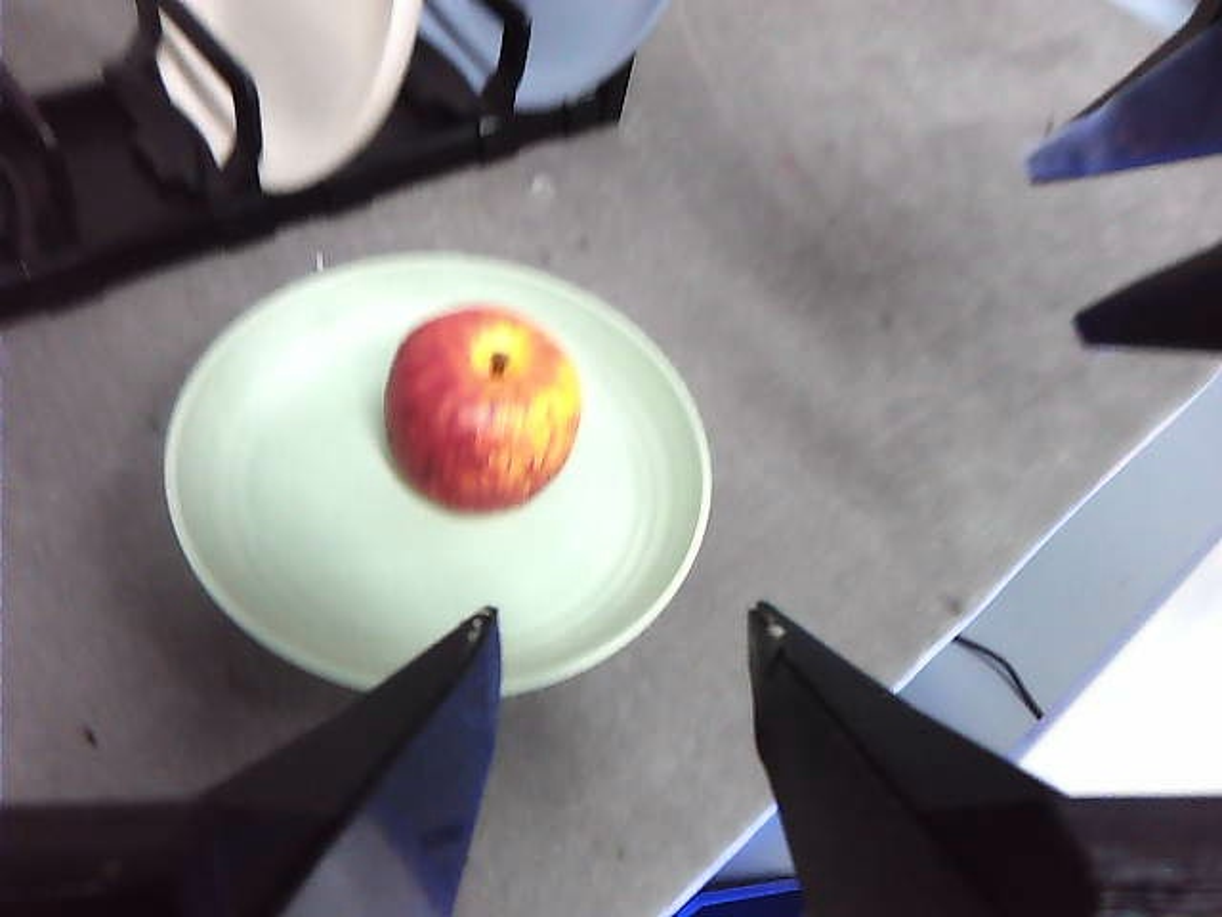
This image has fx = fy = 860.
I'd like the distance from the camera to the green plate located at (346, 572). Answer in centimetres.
31.5 centimetres

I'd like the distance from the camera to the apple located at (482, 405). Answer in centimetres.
30.4 centimetres

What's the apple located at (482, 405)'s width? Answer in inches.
2.8 inches

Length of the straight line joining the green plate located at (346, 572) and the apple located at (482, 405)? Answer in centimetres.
7.9 centimetres

